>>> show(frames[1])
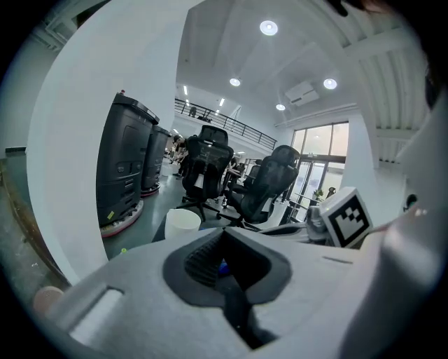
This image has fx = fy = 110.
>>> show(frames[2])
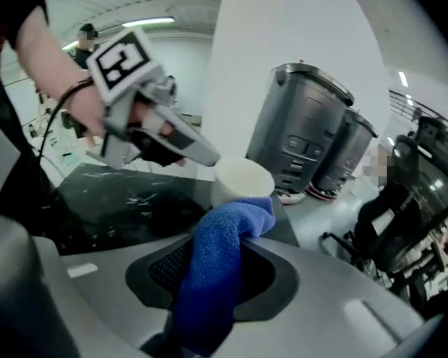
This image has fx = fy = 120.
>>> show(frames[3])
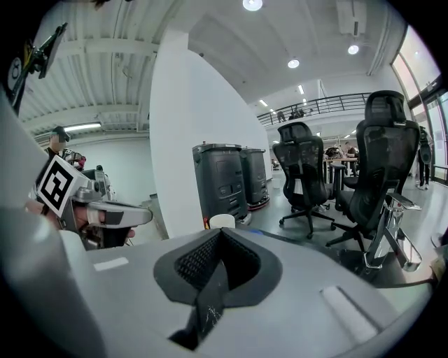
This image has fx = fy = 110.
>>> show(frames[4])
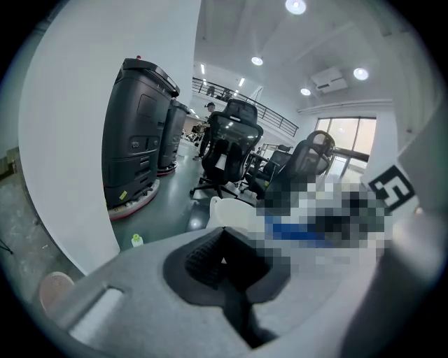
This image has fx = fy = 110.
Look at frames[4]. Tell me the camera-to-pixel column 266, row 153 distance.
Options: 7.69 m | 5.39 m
5.39 m
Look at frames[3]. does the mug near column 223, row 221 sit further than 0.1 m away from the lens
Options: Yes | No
Yes
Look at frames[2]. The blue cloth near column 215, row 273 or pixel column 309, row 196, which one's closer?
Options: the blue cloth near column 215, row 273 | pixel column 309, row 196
the blue cloth near column 215, row 273
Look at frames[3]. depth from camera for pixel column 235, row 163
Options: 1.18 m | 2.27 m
1.18 m
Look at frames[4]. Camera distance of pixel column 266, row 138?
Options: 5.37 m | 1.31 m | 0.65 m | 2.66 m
5.37 m
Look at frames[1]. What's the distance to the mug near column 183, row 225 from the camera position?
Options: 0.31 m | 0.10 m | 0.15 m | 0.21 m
0.21 m
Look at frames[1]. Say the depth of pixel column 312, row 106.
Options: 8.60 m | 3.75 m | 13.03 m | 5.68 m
3.75 m
